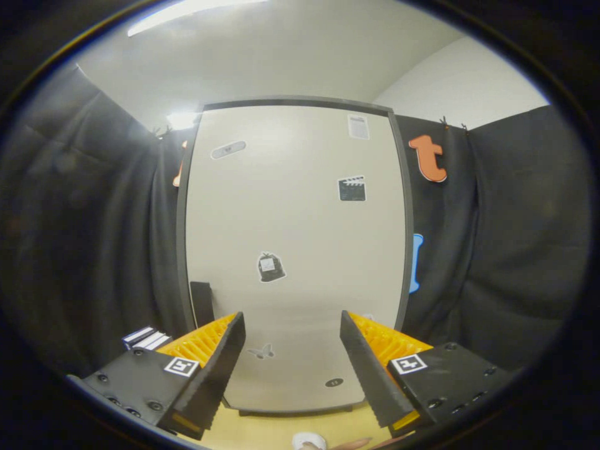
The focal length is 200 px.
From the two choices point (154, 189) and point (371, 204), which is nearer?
point (371, 204)

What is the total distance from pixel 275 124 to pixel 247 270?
271 millimetres

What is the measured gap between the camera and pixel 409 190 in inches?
12.41

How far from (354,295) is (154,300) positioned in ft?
3.38

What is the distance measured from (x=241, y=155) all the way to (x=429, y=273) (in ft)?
3.23

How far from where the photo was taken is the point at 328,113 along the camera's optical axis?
12.33 inches

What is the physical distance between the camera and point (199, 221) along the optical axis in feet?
0.91

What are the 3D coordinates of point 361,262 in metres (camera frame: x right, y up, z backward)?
(0.095, -0.066, -0.301)

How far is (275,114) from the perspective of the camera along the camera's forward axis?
302 millimetres

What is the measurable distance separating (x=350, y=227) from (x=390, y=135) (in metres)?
0.22

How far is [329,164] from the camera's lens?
30.5 centimetres

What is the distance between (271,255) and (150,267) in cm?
90.9

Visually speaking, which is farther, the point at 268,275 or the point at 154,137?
the point at 154,137

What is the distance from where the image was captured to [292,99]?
0.31 meters

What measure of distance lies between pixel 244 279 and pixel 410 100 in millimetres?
1568

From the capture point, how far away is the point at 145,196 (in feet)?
2.67

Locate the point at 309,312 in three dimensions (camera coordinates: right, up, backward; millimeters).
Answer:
(15, -154, -291)

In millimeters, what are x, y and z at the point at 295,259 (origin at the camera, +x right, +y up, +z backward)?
(-6, -56, -291)

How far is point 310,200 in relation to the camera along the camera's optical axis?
0.30 m

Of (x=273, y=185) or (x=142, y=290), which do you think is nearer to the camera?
(x=273, y=185)

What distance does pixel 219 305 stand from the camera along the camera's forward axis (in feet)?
0.90
